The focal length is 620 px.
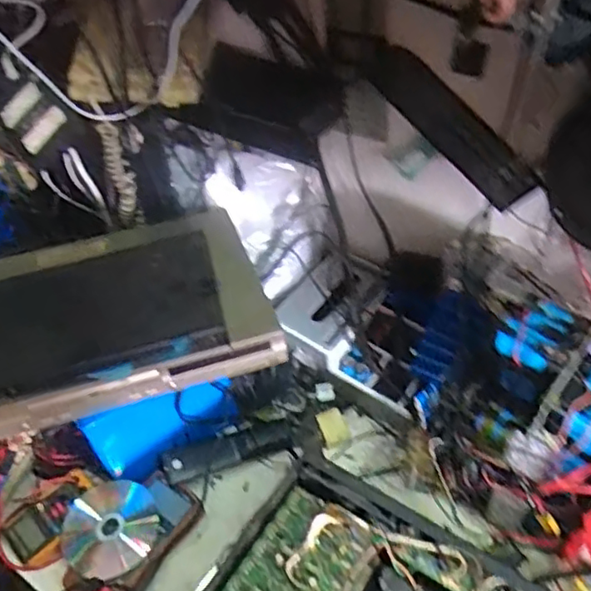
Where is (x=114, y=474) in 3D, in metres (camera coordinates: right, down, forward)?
(-0.224, 0.222, 0.767)

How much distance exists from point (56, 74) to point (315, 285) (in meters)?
0.46

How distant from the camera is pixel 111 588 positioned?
0.69 m

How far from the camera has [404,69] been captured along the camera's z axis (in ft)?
2.24

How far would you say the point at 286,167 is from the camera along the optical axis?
84.7 centimetres

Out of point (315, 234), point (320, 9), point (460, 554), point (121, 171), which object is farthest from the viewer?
point (315, 234)

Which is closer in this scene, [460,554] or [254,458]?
[460,554]

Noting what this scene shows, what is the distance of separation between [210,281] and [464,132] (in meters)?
0.33

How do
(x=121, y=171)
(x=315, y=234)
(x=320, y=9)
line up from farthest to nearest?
(x=315, y=234) > (x=121, y=171) > (x=320, y=9)

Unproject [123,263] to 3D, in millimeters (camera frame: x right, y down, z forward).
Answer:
(-198, -37, 713)

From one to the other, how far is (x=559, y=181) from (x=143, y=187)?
50.8 cm

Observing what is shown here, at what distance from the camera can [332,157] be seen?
2.684 feet

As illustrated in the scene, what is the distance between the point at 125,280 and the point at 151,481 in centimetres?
26.7

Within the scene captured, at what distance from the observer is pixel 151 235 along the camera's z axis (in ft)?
2.55

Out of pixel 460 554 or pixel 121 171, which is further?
pixel 121 171

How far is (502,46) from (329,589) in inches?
21.81

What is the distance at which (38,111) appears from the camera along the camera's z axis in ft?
2.60

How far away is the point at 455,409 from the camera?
656 millimetres

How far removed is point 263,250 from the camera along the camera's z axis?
0.88 metres

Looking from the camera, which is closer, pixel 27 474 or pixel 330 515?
pixel 330 515

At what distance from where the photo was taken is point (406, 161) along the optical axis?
2.489 feet

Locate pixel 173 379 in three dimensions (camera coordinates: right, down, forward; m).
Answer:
(-0.131, 0.090, 0.666)

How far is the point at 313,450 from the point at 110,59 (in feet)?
1.58
